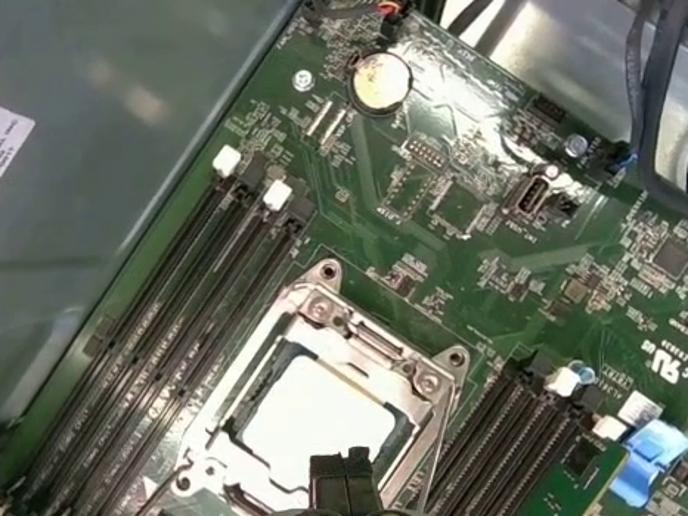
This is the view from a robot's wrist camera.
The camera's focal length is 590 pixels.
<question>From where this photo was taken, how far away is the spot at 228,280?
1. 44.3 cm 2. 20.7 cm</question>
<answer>2. 20.7 cm</answer>
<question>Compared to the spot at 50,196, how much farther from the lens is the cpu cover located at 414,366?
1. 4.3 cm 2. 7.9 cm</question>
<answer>2. 7.9 cm</answer>
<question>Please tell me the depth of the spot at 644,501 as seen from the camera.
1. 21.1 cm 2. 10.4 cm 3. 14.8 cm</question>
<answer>1. 21.1 cm</answer>
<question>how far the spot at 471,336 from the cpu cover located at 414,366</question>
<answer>2.4 cm</answer>
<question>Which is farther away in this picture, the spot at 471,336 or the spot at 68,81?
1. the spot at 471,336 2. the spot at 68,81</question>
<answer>1. the spot at 471,336</answer>
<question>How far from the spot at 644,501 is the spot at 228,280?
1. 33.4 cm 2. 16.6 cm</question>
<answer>2. 16.6 cm</answer>
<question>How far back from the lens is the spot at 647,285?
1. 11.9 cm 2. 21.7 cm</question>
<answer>2. 21.7 cm</answer>
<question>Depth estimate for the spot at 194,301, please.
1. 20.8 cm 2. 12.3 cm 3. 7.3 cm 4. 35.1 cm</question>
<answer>1. 20.8 cm</answer>
